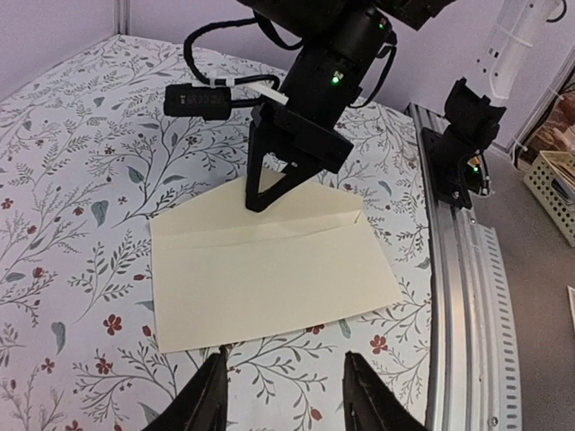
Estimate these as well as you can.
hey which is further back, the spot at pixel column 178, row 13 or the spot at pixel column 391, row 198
The spot at pixel column 178, row 13 is further away.

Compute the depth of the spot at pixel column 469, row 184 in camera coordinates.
17.5 inches or so.

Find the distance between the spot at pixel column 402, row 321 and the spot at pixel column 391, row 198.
Best guess: 6.7 inches.

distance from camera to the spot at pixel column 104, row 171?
12.1 inches from the camera.

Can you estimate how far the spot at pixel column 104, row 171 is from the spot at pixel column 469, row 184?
My estimate is 20.9 inches.

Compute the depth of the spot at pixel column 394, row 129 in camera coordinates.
20.2 inches, roughly.

